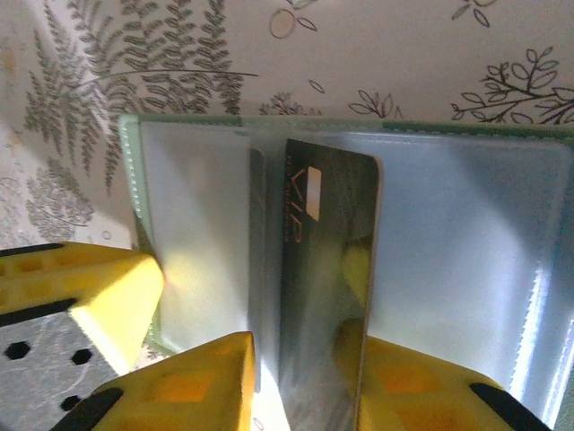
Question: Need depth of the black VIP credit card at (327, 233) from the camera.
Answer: Around 0.076 m.

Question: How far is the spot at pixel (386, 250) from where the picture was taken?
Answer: Around 0.085 m.

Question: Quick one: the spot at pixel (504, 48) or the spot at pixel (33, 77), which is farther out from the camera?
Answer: The spot at pixel (33, 77).

